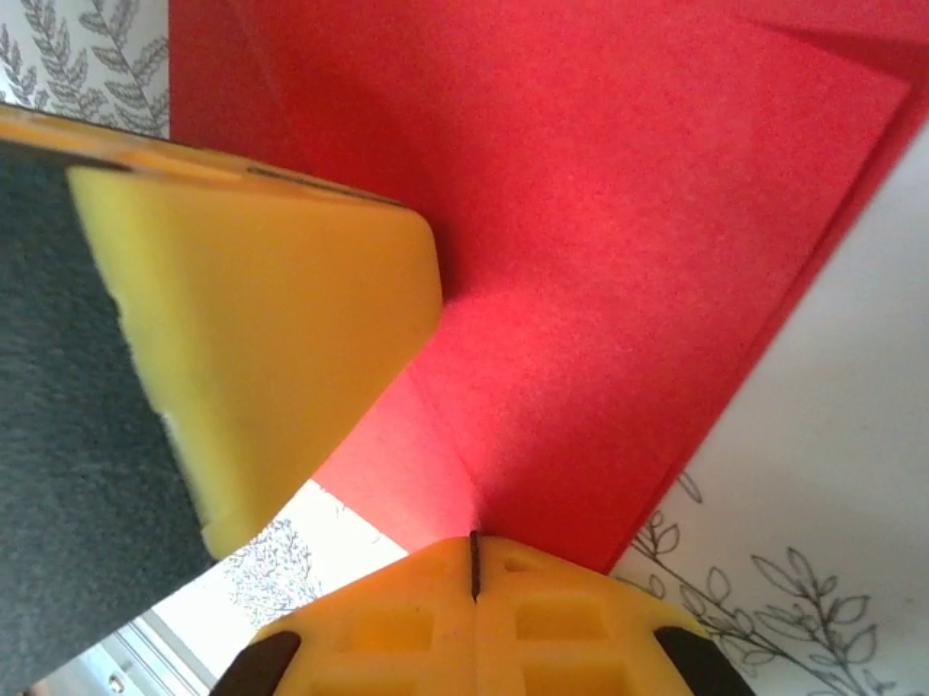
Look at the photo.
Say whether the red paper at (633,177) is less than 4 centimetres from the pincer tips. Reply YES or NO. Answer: NO
